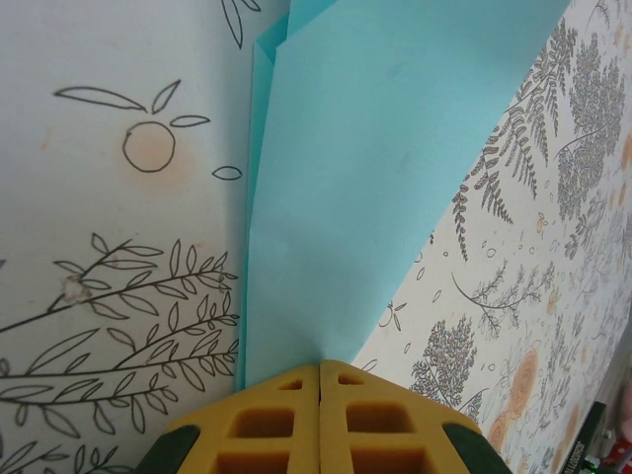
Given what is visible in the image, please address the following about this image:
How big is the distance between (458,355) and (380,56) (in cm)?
12.4

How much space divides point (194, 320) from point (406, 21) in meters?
0.067

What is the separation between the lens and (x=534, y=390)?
0.240 meters

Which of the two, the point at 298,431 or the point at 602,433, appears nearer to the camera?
the point at 298,431

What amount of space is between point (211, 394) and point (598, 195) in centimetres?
31.7

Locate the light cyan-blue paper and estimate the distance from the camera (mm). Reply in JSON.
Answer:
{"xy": [365, 168], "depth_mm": 77}

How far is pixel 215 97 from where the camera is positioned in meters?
0.068

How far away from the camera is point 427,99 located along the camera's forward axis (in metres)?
0.075

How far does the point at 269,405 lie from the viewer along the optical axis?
7.1cm

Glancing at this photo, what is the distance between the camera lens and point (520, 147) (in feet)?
0.549

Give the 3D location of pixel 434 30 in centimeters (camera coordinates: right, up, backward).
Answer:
(2.3, 3.8, -7.1)

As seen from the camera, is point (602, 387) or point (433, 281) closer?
point (433, 281)

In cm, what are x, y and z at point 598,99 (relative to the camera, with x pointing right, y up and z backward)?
(18.3, 8.8, -24.5)

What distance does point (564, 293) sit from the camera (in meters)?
0.255

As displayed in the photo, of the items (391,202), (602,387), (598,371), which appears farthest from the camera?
(602,387)

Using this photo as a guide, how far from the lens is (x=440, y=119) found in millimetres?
77

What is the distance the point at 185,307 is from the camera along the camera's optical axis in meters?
0.070

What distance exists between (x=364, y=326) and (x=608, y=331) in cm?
43.7
